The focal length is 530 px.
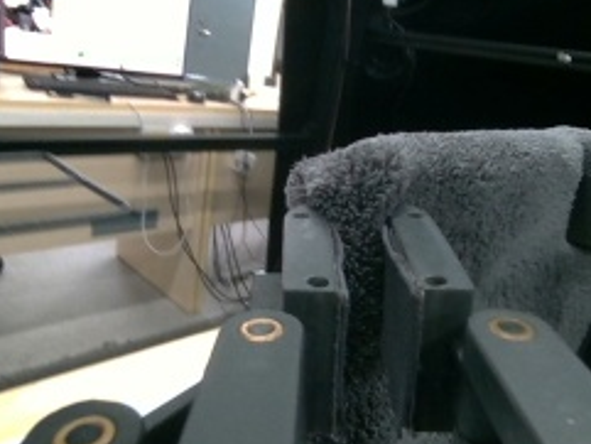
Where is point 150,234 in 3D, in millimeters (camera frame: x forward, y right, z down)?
(1737, -471, 39)

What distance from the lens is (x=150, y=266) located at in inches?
81.62

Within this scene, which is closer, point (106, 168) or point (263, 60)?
point (106, 168)

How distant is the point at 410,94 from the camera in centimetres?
156.5

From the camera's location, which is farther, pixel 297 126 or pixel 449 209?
pixel 297 126

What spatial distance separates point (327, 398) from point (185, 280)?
6.237 feet

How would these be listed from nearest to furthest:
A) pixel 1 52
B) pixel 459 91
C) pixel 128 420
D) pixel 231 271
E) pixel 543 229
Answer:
pixel 128 420 < pixel 543 229 < pixel 459 91 < pixel 1 52 < pixel 231 271

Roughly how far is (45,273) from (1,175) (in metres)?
0.773

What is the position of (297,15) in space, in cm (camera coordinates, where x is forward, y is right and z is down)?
(143.8, 0.7, -56.0)

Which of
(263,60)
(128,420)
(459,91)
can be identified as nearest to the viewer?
(128,420)

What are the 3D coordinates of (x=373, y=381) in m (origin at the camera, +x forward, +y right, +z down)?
(0.106, 0.016, 0.032)

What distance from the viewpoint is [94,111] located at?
56.40 inches

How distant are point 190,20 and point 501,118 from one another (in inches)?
45.10

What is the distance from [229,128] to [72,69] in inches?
21.21

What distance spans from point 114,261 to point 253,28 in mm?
4026

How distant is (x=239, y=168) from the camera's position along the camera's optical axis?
6.100 ft

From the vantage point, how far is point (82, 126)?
1421 mm

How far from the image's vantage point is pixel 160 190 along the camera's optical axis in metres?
1.701

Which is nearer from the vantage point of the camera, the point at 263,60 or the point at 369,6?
the point at 369,6

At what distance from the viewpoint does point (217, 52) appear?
17.283 ft

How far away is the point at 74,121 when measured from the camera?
1401 mm

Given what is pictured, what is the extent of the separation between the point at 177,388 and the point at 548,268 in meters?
0.465

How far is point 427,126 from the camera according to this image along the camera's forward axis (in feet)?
5.069
